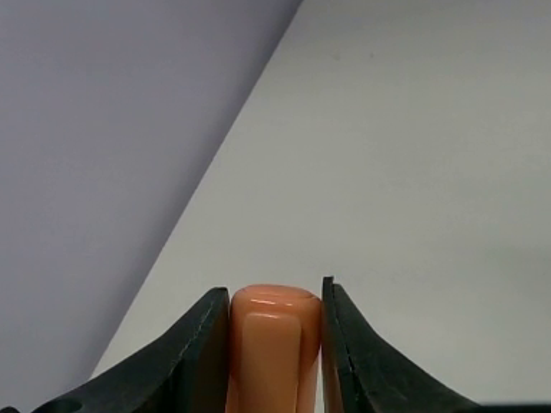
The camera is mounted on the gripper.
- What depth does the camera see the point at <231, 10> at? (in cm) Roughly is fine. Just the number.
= 70
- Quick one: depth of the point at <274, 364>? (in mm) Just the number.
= 131
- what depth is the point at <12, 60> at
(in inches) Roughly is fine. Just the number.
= 22
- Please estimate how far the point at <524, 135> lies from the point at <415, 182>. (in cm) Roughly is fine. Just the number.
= 9
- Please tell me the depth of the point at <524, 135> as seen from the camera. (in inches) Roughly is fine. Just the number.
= 16
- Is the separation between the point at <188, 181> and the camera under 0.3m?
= nope
